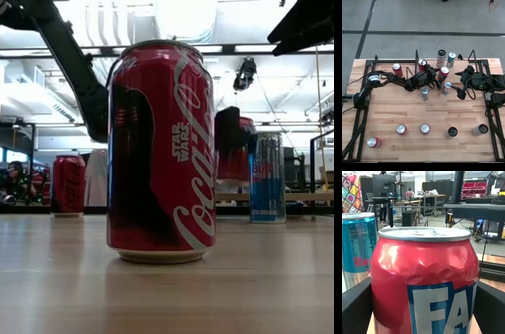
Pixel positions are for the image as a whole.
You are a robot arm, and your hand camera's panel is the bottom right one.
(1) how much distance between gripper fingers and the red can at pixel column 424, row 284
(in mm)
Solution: 44 millimeters
